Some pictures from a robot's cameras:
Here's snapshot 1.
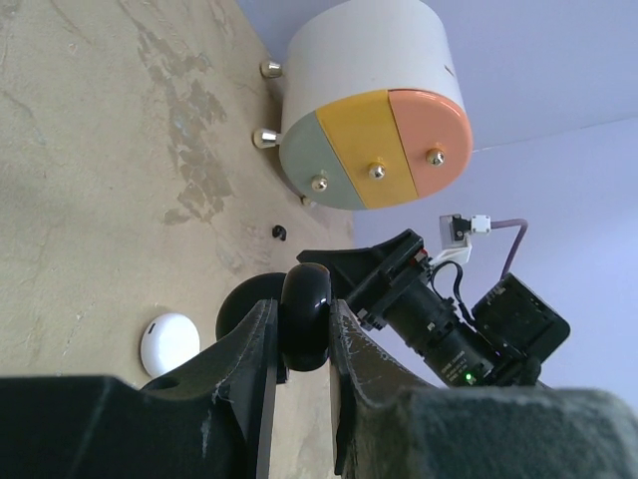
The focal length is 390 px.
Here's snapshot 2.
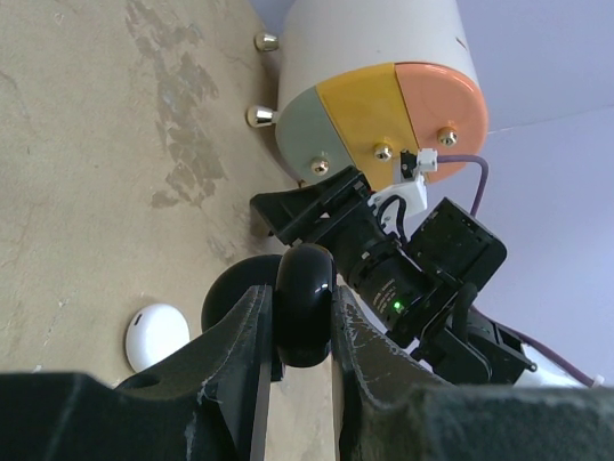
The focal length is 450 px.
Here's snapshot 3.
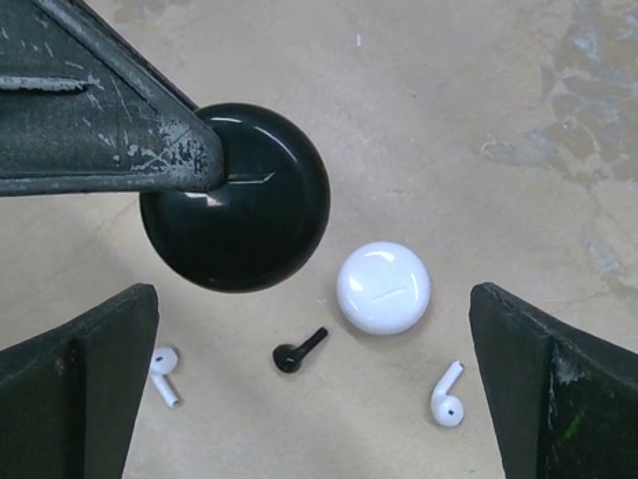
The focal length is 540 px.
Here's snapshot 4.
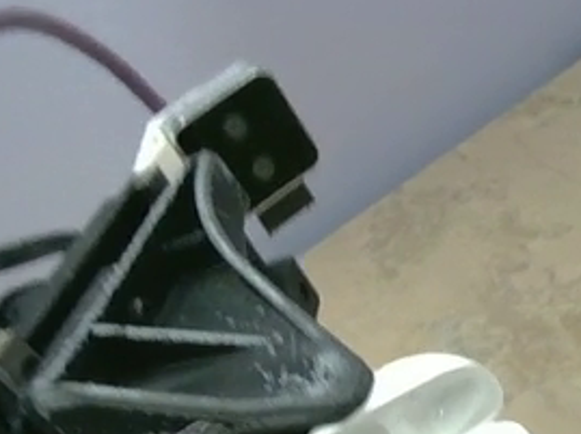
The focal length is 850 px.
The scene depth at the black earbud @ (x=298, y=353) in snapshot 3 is 286 millimetres.
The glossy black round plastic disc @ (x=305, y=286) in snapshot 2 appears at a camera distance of 142 millimetres.
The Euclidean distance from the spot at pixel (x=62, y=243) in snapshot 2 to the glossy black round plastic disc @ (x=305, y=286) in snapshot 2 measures 180 millimetres.
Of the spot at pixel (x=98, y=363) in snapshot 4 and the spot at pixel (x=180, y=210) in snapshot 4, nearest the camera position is the spot at pixel (x=98, y=363) in snapshot 4.
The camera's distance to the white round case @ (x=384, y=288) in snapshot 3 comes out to 280 millimetres.
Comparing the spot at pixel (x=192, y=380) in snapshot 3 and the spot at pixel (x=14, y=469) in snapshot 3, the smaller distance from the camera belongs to the spot at pixel (x=14, y=469) in snapshot 3.
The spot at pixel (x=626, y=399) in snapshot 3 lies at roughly 74 millimetres from the camera.
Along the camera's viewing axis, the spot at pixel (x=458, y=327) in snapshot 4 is 545 millimetres out.
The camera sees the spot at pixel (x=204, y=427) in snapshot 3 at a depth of 291 millimetres.
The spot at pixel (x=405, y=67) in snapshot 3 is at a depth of 335 millimetres.
